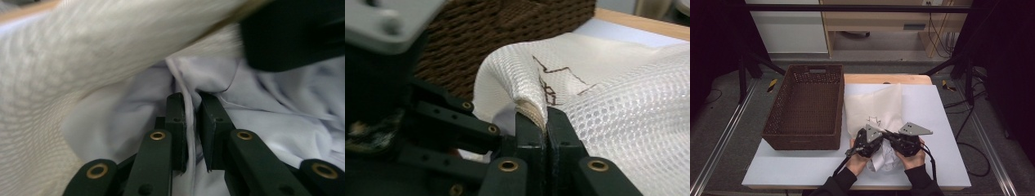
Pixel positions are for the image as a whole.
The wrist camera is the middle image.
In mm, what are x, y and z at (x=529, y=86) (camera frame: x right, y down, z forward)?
(6, -6, 127)

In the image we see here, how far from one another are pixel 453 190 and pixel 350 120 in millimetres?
44

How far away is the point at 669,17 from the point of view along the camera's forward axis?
5.528 ft

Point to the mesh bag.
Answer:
(671, 99)

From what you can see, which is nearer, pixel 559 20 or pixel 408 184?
pixel 408 184

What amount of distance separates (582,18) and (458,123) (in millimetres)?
359

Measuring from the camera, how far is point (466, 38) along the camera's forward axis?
0.262m

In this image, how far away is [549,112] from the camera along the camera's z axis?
0.127 metres

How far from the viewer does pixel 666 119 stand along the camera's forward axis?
146 millimetres

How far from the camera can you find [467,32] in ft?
0.855

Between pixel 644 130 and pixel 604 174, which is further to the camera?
pixel 644 130

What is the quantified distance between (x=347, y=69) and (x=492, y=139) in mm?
85

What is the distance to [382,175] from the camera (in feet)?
0.257

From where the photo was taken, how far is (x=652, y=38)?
1.235 feet

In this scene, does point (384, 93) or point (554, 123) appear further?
point (554, 123)

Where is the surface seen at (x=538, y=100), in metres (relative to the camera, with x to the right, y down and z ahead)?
(0.010, 0.001, 0.122)

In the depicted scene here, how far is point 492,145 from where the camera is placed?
0.144 m

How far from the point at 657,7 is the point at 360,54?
181.1 centimetres
